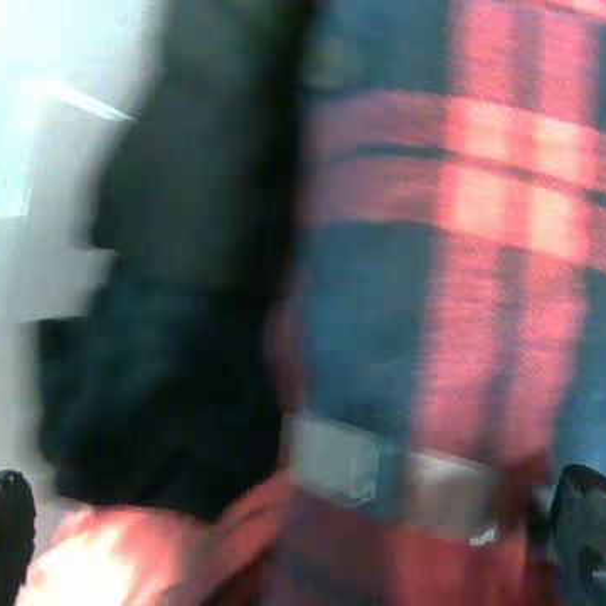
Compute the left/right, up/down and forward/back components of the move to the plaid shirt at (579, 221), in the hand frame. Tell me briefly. Head 0.063 m right, 0.038 m up and 0.038 m forward.
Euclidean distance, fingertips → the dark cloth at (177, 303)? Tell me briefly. About 0.120 m.
